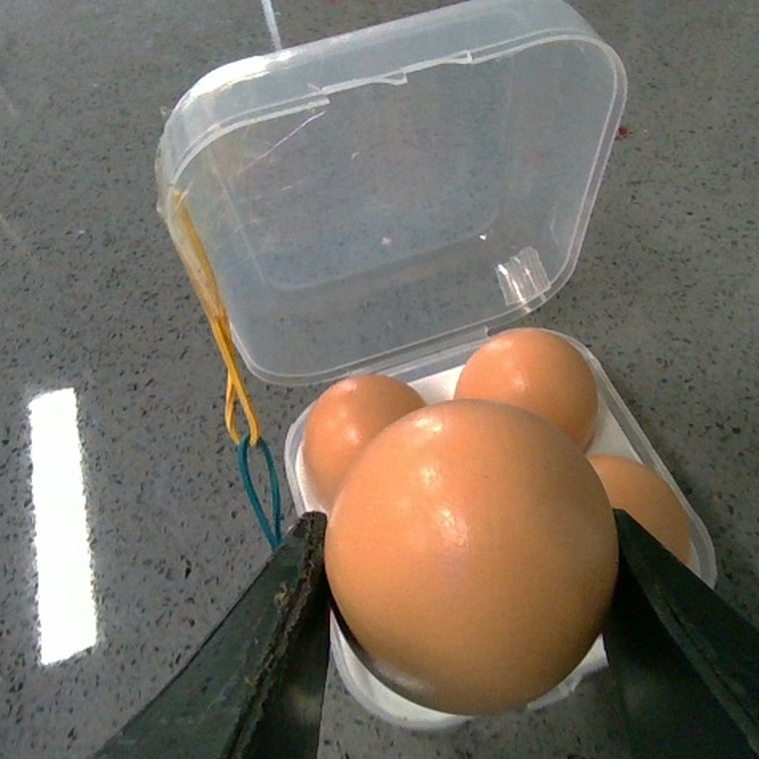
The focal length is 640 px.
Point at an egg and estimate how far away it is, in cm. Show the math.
Pixel: (471, 546)
Edges: (435, 406), (510, 708)
Apparent size = √((510 - 435)² + (708 - 406)²) = 311 px
Real size ≈ 4.0 cm
Depth = focal length × real size / apparent size = 640 × 4.0 / 311 = 8.2 cm
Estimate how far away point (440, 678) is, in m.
0.077
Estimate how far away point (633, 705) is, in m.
0.084
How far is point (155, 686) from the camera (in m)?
0.183
